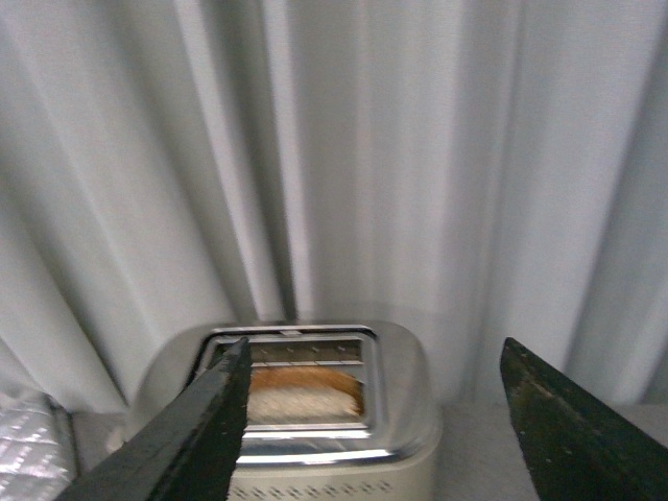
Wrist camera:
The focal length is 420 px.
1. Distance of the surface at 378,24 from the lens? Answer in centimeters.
Its depth is about 35.4 centimeters.
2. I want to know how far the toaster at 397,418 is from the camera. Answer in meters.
0.312 meters, roughly.
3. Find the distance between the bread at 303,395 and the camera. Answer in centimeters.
Its depth is about 30.6 centimeters.
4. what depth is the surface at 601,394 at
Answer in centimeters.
55.5 centimeters from the camera.
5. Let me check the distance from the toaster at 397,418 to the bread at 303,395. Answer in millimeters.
Best guess: 73 millimeters.
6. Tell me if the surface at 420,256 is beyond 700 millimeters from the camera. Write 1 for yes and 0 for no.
0
